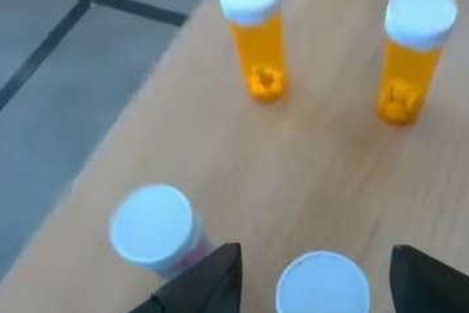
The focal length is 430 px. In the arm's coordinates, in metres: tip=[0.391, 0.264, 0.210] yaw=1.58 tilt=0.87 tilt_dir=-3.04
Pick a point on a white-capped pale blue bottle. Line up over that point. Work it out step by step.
White-capped pale blue bottle: at (321, 305)
Where the gripper would land: (326, 279)
Gap right in the picture ≈ -0.001 m
Gap up in the picture ≈ -0.007 m
Picture right, in the arm's axes = (cos(yaw), sin(yaw)) = (cos(1.58), sin(1.58)) = (-0.009, 1.000)
Picture up, in the arm's axes = (-sin(yaw), cos(yaw)) = (-1.000, -0.009)
Move = gap right × picture right + gap up × picture up = -0.001 × (-0.009, 1.000) + (-0.007) × (-1.000, -0.009) = (0.007, -0.001) m
Target = tip + move = (0.391, 0.264) + (0.007, -0.001) = (0.398, 0.263) m
Length of the move = √(0.007² + (-0.001)²) = 0.007 m
Lined up already (within 0.02 m)? 0.007 < 0.02, so yes
